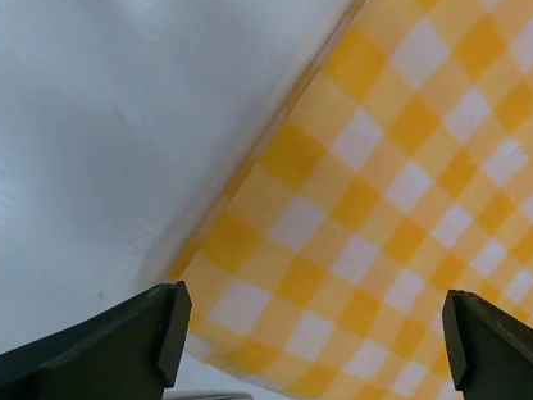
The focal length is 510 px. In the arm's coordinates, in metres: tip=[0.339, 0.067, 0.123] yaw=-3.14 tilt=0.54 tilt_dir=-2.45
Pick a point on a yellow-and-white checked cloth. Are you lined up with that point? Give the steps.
Yellow-and-white checked cloth: at (516, 135)
Where the gripper would land: (217, 160)
Gap right in the picture ≈ 0.181 m
Gap up in the picture ≈ -0.010 m, ignoring height (the point only appears above the landing spot because of the viewpoint)
Picture right, in the arm's axes = (cos(yaw), sin(yaw)) = (cos(-3.14), sin(-3.14)) = (-1.000, -0.002)
Picture up, in the arm's axes = (-sin(yaw), cos(yaw)) = (0.002, -1.000)
Move = gap right × picture right + gap up × picture up = 0.181 × (-1.000, -0.002) + (-0.010) × (0.002, -1.000) = (-0.181, 0.010) m
Goal = tip + move = (0.339, 0.067) + (-0.181, 0.010) = (0.158, 0.077) m
Distance to move = √((-0.181)² + 0.010²) = 0.181 m
Lined up (within 0.02 m)? 0.181 ≥ 0.02, so no
